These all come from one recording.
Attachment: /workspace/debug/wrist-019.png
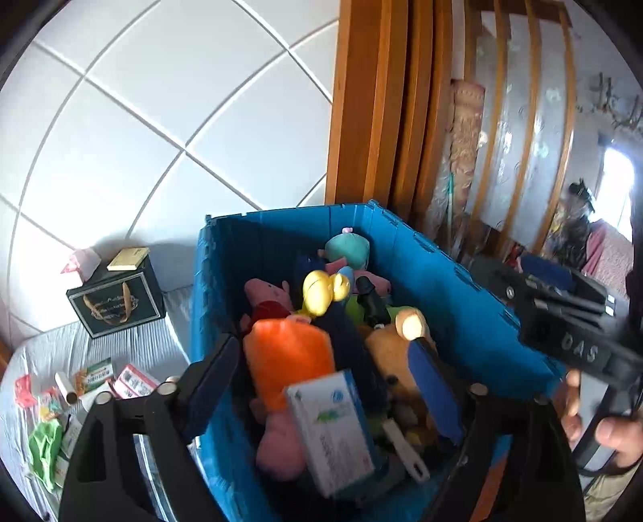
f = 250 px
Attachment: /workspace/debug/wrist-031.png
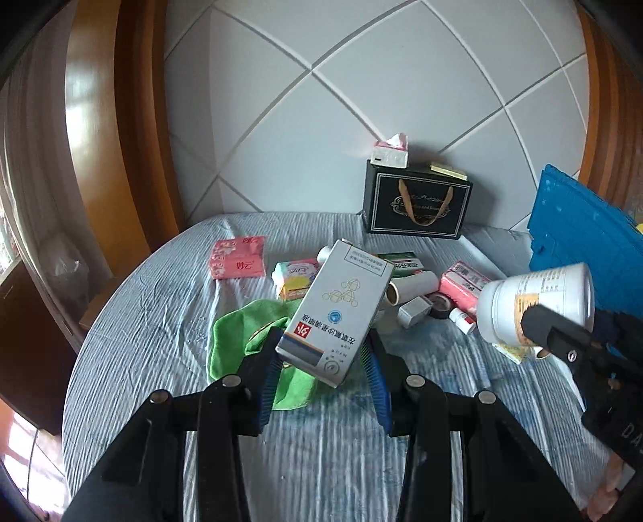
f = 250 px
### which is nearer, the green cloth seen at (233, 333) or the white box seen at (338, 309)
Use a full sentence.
Between the white box seen at (338, 309) and the green cloth seen at (233, 333), the nearer to the camera turns out to be the white box.

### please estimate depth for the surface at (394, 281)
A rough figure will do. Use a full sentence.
Along the camera's viewing axis, the surface at (394, 281) is 0.42 m out.

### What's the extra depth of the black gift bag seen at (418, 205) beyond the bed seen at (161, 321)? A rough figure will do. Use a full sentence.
Measured from the camera, the black gift bag seen at (418, 205) sits behind the bed seen at (161, 321) by 0.19 m.

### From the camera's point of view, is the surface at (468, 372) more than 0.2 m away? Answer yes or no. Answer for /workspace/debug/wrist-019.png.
yes

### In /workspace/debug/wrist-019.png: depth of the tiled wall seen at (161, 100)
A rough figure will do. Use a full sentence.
The camera sees the tiled wall seen at (161, 100) at a depth of 0.41 m.

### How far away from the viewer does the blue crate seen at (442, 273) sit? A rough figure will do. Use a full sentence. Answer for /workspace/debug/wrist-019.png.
The blue crate seen at (442, 273) appears at a camera distance of 0.39 m.

